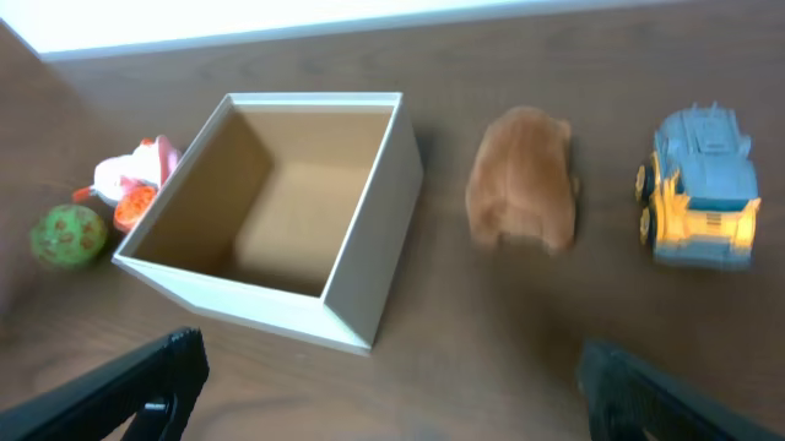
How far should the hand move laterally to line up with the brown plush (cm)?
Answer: Right 9.3 centimetres
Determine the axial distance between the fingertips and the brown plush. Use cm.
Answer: 19.6 centimetres
